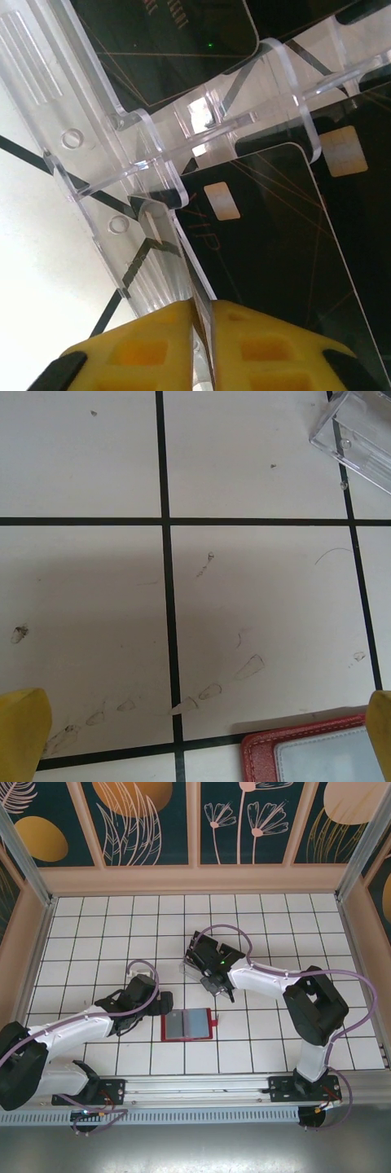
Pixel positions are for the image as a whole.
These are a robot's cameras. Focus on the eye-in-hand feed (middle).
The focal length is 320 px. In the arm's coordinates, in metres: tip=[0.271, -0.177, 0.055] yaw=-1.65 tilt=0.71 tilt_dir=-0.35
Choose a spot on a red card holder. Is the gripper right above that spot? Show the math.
Red card holder: pixel (311, 753)
Spot straight below the gripper: (183, 690)
Gap right in the picture: about 0.059 m
Gap up in the picture: about -0.027 m
Picture right, in the arm's axes = (cos(yaw), sin(yaw)) = (cos(-1.65), sin(-1.65)) = (-0.079, -0.997)
Picture up, in the arm's axes = (-sin(yaw), cos(yaw)) = (0.997, -0.079)
Move = gap right * picture right + gap up * picture up = 0.059 * (-0.079, -0.997) + (-0.027) * (0.997, -0.079) = (-0.032, -0.057) m
Target = tip + move = (0.271, -0.177) + (-0.032, -0.057) = (0.239, -0.234) m
Length of the move = sqrt((-0.032)^2 + (-0.057)^2) = 0.065 m
Lined up (within 0.02 m)? 0.065 >= 0.02, so no
